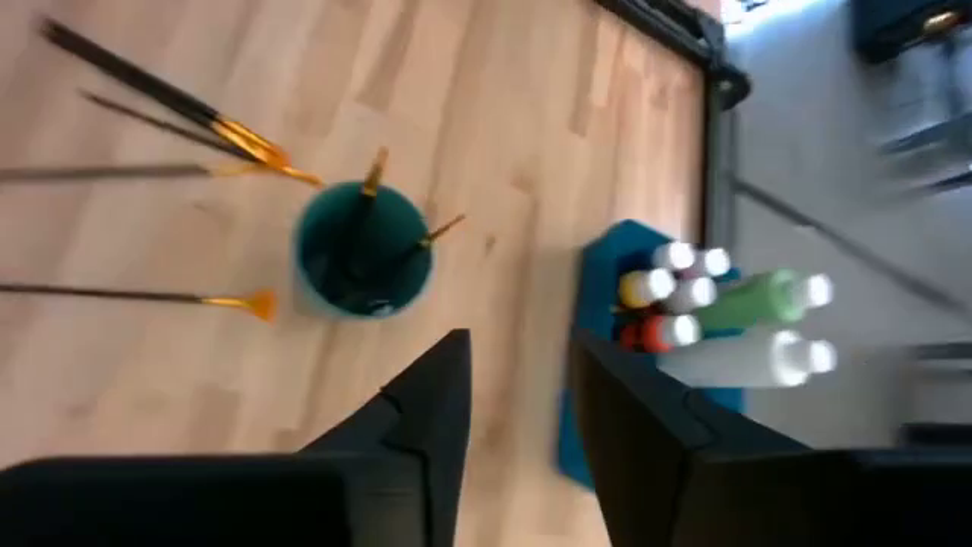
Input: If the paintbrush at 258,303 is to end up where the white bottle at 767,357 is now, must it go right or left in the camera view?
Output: right
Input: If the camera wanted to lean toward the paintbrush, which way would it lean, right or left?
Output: left
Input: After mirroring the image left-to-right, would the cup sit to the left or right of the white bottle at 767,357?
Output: right
